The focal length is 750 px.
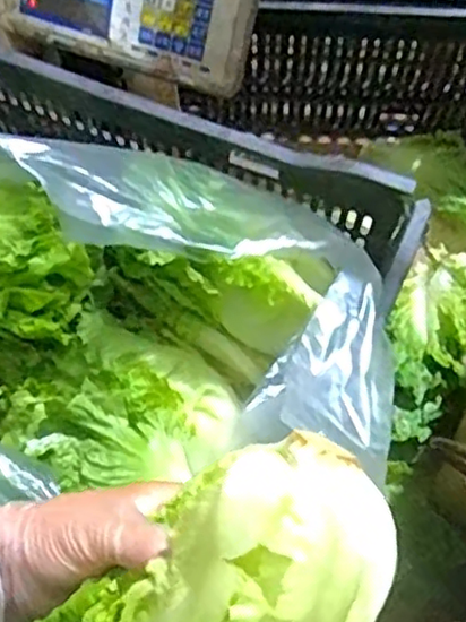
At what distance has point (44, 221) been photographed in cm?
68.0

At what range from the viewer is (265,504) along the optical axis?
11.12 inches

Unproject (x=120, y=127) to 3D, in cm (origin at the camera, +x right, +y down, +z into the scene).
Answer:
(-10.6, -17.2, 71.8)

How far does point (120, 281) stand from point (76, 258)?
6.2 cm

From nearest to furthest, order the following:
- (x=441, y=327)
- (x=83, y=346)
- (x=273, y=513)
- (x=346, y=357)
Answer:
(x=273, y=513)
(x=346, y=357)
(x=83, y=346)
(x=441, y=327)

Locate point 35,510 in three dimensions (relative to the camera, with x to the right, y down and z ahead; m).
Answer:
(-0.097, 0.098, 0.363)

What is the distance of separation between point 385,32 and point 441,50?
0.07 meters

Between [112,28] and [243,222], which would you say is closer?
[243,222]

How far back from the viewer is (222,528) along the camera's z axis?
28.3 centimetres

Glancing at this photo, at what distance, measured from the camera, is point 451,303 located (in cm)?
87.0

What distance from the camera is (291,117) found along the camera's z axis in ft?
3.37

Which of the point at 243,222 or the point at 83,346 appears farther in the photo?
the point at 83,346

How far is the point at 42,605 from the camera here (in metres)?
0.35

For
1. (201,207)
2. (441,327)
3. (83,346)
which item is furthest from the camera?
(441,327)

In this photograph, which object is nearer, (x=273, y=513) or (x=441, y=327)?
(x=273, y=513)

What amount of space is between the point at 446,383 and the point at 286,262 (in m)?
0.27

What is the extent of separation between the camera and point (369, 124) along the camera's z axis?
3.322 ft

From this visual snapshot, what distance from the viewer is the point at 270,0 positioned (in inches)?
32.30

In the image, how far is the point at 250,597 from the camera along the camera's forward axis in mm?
283

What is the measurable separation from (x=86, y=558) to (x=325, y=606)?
0.398 ft

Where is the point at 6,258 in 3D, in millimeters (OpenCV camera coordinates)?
(-201, -46, 671)

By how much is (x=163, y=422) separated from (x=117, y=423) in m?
0.04

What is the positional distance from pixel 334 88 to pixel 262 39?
0.12m
